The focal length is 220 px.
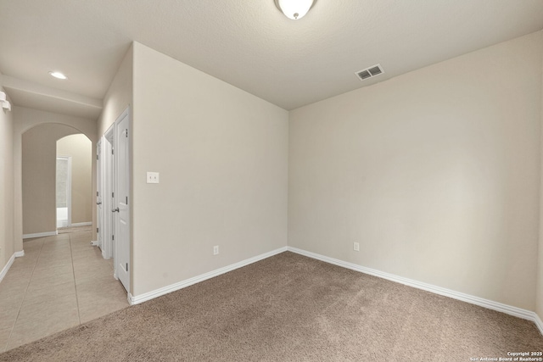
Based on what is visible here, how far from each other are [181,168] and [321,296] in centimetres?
219

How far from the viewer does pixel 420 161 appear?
8.64 ft

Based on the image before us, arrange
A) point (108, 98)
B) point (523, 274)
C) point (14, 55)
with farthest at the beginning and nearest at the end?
1. point (108, 98)
2. point (14, 55)
3. point (523, 274)

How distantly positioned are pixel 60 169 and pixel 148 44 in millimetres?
6547

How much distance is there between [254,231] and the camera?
11.4 feet

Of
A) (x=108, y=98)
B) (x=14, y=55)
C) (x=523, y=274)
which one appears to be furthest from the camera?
(x=108, y=98)

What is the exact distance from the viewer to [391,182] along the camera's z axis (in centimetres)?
286

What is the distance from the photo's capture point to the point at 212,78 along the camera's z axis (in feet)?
9.54

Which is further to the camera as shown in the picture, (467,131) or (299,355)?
(467,131)

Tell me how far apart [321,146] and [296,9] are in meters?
2.17

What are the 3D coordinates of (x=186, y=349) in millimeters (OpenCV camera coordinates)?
(-640, 1266, 1629)

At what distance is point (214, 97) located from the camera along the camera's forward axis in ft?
9.59

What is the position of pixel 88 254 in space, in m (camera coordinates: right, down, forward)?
(-3.22, 1.30, 3.83)

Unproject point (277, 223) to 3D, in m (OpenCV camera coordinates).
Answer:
(0.10, 0.76, 3.91)

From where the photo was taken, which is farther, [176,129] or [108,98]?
[108,98]

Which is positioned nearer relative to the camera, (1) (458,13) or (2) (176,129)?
(1) (458,13)

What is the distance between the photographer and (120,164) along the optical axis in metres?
2.71

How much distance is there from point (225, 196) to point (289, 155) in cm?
161

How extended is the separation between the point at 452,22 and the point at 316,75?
4.49 feet

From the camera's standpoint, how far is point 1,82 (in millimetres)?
2811

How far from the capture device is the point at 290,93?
11.1ft

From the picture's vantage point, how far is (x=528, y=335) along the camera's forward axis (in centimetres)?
181

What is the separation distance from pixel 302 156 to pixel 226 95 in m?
1.63
